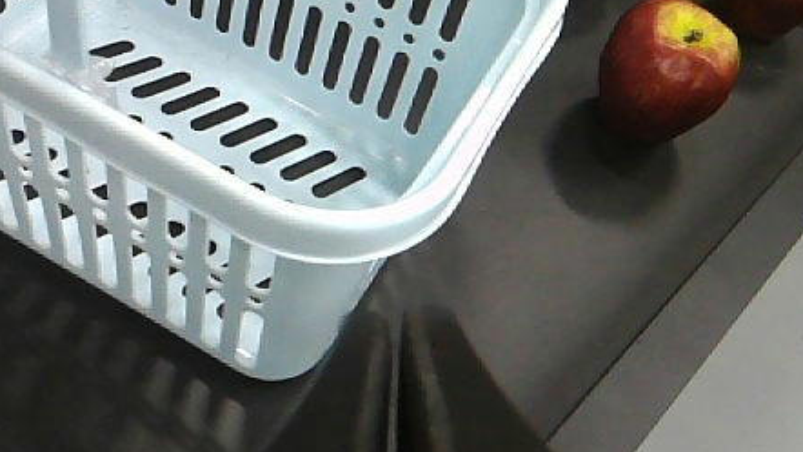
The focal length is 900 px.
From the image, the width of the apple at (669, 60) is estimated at 6.8 centimetres.
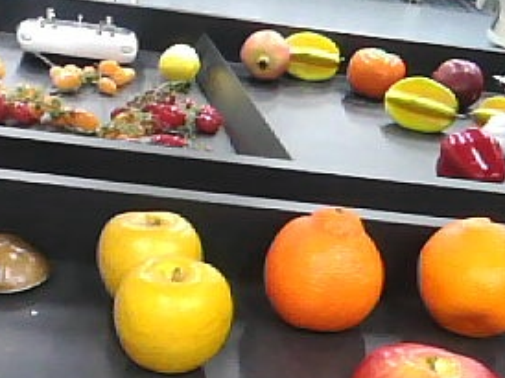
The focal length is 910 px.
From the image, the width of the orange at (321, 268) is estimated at 9.2 centimetres.
